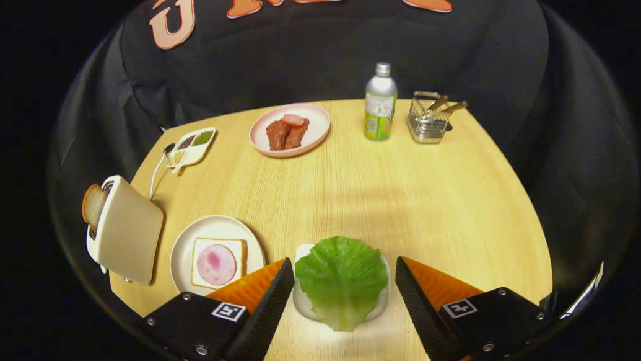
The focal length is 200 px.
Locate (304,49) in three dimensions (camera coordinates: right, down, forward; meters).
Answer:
(-0.067, -0.477, 0.520)

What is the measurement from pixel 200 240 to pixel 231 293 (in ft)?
0.918

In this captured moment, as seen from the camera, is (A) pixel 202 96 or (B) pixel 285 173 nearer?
(B) pixel 285 173

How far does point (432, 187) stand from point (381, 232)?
149 mm

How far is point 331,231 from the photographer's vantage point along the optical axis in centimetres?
32.4

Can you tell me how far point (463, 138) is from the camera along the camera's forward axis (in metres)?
0.436

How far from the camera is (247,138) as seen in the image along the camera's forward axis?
1.745ft

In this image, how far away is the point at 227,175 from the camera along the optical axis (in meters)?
0.444

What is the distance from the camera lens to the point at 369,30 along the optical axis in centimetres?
43.5

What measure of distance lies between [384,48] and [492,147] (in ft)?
1.547

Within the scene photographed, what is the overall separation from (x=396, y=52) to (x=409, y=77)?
4.62 inches

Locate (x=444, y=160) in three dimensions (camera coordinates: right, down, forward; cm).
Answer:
(27.4, -5.2, 39.1)

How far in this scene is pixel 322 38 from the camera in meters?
0.480

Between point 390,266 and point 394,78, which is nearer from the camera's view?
point 390,266

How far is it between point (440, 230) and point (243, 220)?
353 millimetres

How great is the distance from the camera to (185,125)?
68.5 centimetres

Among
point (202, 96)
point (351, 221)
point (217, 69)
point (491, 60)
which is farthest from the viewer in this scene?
point (202, 96)

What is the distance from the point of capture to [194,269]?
0.900 feet

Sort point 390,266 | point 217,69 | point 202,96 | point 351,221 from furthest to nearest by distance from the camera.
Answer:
point 202,96 > point 217,69 > point 351,221 > point 390,266

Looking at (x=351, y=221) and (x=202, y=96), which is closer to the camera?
(x=351, y=221)

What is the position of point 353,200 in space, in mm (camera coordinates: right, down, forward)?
(59, 40, 358)

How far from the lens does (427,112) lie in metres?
0.364

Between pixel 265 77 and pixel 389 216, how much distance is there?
66.3 centimetres
